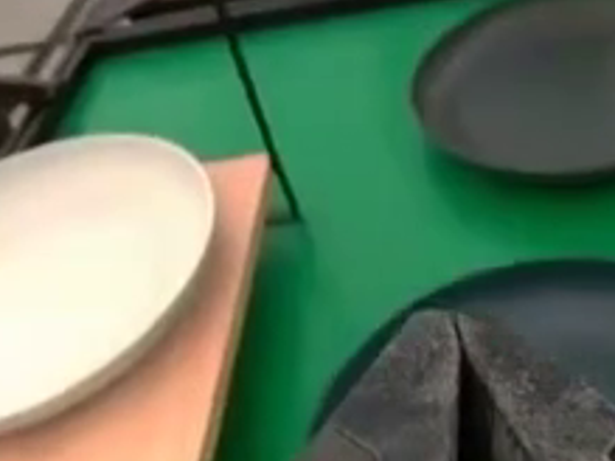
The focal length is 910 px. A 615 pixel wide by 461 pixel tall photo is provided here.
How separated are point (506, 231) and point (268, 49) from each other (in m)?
0.289

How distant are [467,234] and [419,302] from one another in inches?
2.78

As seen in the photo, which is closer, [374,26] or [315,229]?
[315,229]

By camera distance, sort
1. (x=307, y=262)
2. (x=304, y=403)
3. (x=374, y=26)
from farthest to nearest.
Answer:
1. (x=374, y=26)
2. (x=307, y=262)
3. (x=304, y=403)

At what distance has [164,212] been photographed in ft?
1.562

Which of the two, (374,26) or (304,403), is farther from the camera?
(374,26)

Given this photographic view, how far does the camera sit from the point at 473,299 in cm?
40.4

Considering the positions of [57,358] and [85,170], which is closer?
[57,358]

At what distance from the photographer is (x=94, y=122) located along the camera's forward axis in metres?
0.661

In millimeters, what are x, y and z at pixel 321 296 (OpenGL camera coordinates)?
(8, -33, -462)

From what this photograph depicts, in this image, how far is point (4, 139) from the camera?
2.256ft

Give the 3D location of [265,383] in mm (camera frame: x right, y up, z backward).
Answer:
(-18, -71, -430)

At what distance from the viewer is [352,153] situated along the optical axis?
0.546 m

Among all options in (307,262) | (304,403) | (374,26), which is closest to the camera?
(304,403)

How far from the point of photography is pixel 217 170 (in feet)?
1.644

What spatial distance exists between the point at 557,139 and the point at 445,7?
0.196 meters

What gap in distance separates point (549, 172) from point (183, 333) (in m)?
0.194

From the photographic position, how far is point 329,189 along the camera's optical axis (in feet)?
1.727

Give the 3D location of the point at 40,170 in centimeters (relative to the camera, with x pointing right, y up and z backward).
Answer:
(-14.2, 3.3, -50.1)

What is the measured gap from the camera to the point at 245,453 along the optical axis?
1.326 ft

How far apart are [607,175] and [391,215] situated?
0.382 feet

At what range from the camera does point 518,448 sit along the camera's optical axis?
0.074 meters
